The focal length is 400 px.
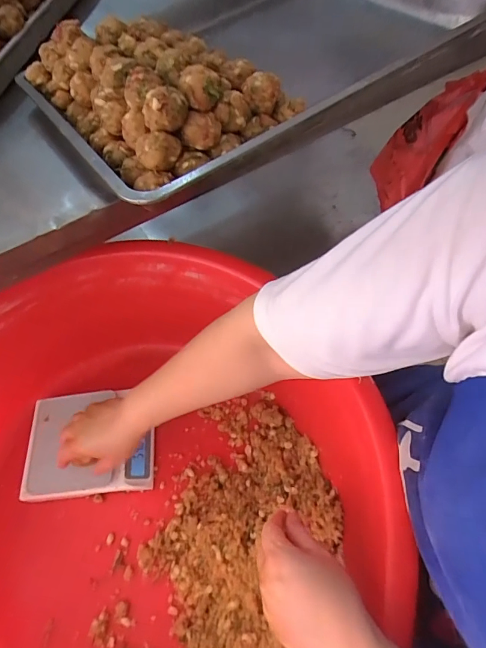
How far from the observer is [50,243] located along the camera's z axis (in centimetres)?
45.5

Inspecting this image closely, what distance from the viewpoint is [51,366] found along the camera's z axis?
650 millimetres

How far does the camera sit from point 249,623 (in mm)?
483

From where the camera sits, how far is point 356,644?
320 mm

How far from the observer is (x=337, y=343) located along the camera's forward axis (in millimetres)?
311

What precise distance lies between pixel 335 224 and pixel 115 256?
2.578 ft

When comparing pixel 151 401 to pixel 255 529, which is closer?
pixel 151 401

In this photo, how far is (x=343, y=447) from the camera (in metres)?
0.487

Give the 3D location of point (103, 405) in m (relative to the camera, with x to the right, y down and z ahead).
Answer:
(-0.186, 0.107, 0.528)

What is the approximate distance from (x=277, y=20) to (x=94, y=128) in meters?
0.457

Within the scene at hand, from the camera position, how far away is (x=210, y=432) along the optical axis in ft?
2.076

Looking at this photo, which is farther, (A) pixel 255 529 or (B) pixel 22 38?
(B) pixel 22 38

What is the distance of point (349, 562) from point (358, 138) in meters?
1.285

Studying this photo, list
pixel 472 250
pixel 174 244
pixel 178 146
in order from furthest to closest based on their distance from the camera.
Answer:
pixel 174 244 → pixel 178 146 → pixel 472 250

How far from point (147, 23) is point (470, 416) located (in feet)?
2.003

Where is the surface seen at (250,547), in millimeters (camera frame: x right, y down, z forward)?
(8, 272, 503)

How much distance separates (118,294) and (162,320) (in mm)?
82

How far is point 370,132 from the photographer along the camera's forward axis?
4.226 ft

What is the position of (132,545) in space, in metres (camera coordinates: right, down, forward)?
(-0.152, 0.300, 0.555)

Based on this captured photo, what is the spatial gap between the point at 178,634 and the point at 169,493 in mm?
160

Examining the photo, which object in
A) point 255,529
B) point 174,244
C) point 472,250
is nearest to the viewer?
point 472,250

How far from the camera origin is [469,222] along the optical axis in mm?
208

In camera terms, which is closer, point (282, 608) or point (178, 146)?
point (282, 608)
